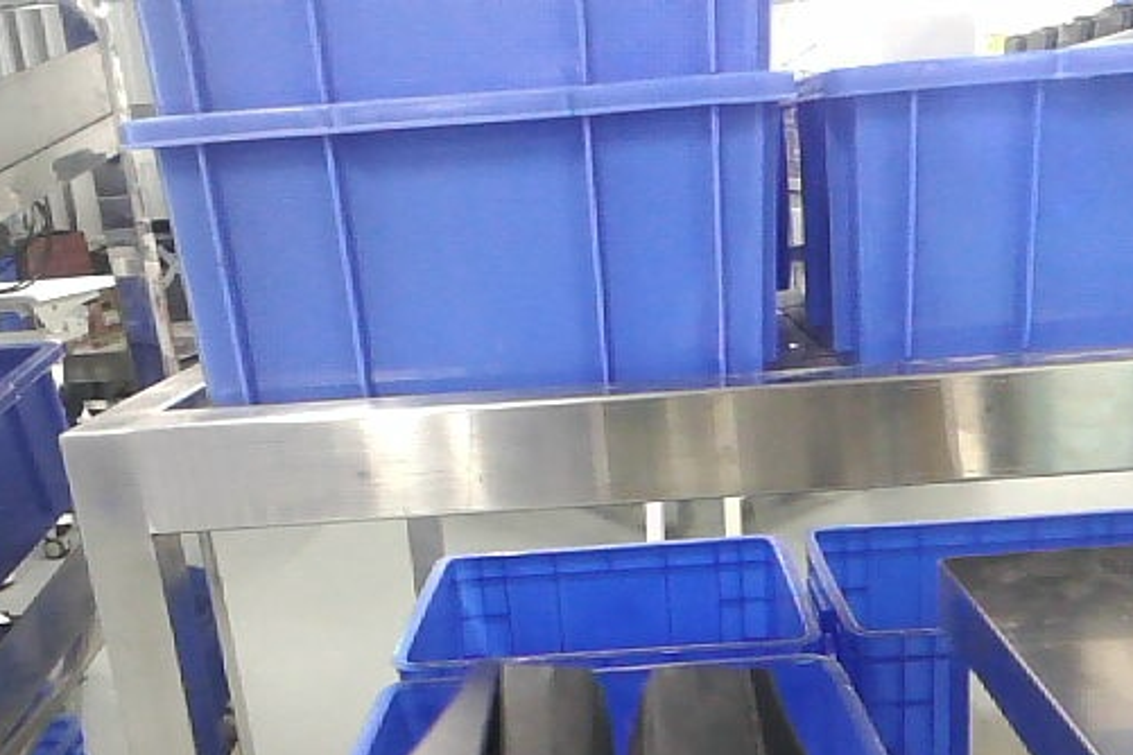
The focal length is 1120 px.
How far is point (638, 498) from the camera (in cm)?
59.0
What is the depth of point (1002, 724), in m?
0.72
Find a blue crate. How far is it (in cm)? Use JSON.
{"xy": [573, 236], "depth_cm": 59.6}
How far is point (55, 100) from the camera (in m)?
1.04
